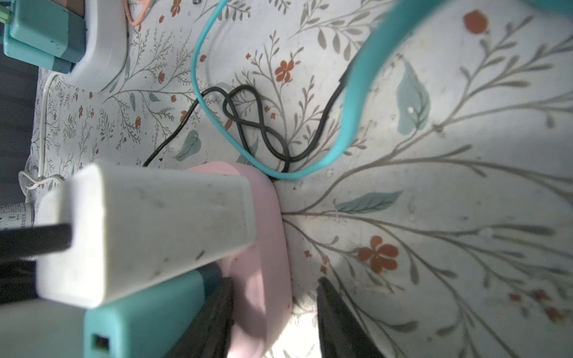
> How far is the spot at pixel (399, 116) from where the picture was taken? Give it in inches. Just the number.
3.6
> Ranking the pink socket and the spot at pixel (260, 94) by distance from the camera, which comes out farther?
spot at pixel (260, 94)
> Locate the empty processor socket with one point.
no empty processor socket in this image
> Guess how far the spot at pixel (439, 299) is from the lens. Give it in inches. Just the number.
3.2
